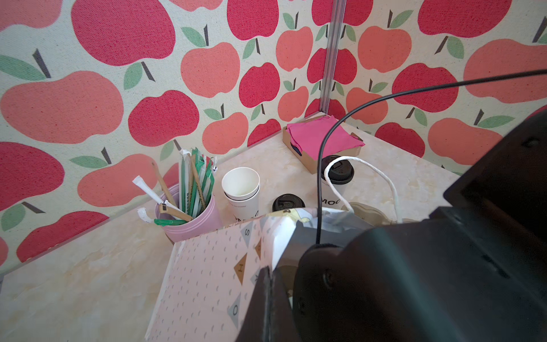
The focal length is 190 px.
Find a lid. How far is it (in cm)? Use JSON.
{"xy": [287, 201], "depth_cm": 52.3}
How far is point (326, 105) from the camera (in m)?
0.959
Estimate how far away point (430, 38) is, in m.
0.574
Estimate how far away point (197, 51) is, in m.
0.522
